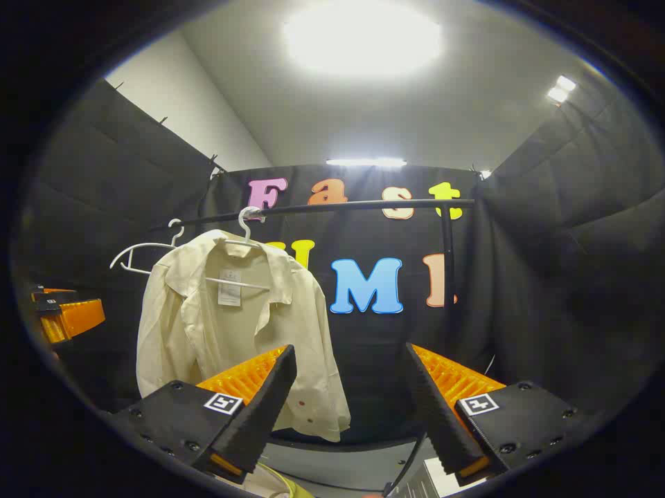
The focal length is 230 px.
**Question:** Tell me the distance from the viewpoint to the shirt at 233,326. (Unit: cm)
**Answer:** It's 42.7 cm away.

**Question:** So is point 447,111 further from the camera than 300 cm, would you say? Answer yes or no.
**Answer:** No

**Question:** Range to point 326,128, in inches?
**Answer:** Around 91.3 in.

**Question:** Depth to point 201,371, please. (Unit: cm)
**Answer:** Close to 30.0 cm.

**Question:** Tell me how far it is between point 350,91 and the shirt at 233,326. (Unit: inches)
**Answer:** I'd say 95.5 in.

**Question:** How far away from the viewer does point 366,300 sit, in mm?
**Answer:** Point 366,300 sits about 1005 mm away.

